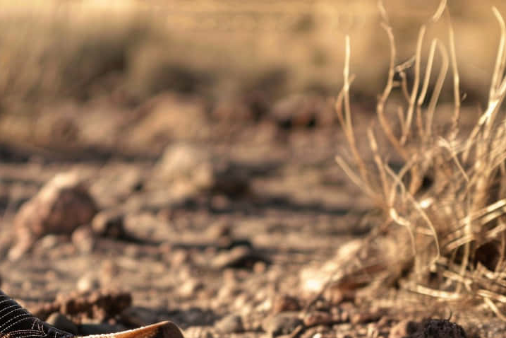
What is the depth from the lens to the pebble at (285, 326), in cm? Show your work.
Edges: (264, 327), (303, 322)
Real span across the view ≈ 3.1 cm
Span in the image = sqrt((303 - 264)^2 + (327 - 322)^2) = 39 px
Focal length ≈ 1820 px
Depth = focal length * real span / span in the image = 1820 * 3.1 / 39 = 144.7 cm
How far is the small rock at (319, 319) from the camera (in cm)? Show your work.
Edges: (303, 322), (335, 319)
Real span across the view ≈ 2.5 cm
Span in the image = sqrt((335 - 303)^2 + (322 - 319)^2) = 32 px
Depth = focal length * real span / span in the image = 1820 * 2.5 / 32 = 142.2 cm
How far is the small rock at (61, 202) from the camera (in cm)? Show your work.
Edges: (17, 231), (90, 190)
Real span across the view ≈ 9.2 cm
Span in the image = sqrt((90 - 17)^2 + (231 - 190)^2) = 84 px
Depth = focal length * real span / span in the image = 1820 * 9.2 / 84 = 199.3 cm
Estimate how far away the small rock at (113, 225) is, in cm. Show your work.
Edges: (90, 228), (129, 233)
Real span across the view ≈ 4.2 cm
Span in the image = sqrt((129 - 90)^2 + (233 - 228)^2) = 39 px
Depth = focal length * real span / span in the image = 1820 * 4.2 / 39 = 196.0 cm
